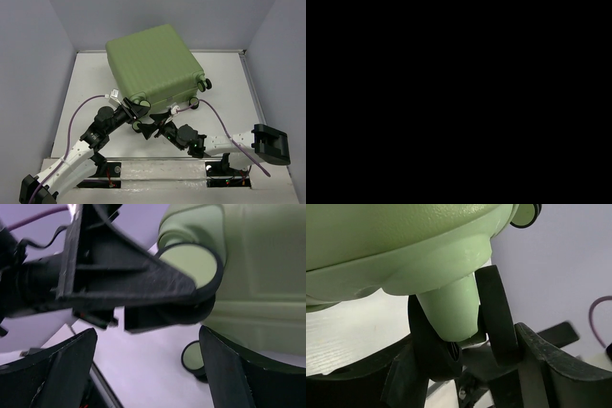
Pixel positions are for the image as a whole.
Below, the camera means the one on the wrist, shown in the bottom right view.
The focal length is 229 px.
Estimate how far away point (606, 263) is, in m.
0.697
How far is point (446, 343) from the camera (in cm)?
10.6
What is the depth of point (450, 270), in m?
0.072
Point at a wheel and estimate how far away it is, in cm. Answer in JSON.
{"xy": [493, 308], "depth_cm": 10.8}
